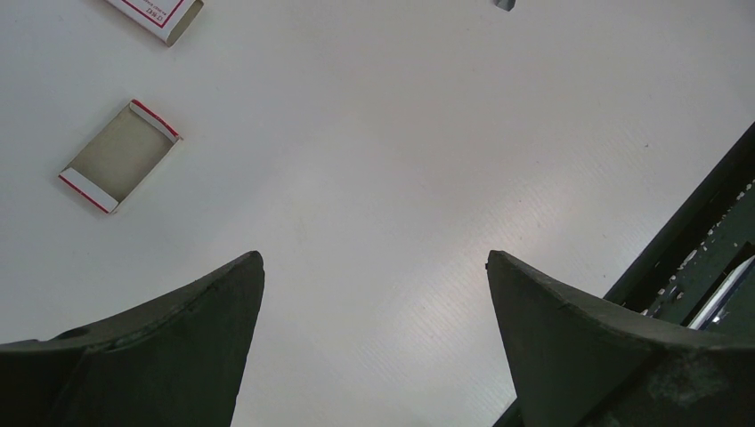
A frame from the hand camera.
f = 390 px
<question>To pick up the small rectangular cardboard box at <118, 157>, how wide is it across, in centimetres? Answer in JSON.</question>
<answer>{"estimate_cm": 4.0}</answer>
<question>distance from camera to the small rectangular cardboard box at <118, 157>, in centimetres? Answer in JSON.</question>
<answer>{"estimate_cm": 25.4}</answer>
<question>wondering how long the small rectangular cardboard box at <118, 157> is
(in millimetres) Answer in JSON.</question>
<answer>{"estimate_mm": 70}</answer>
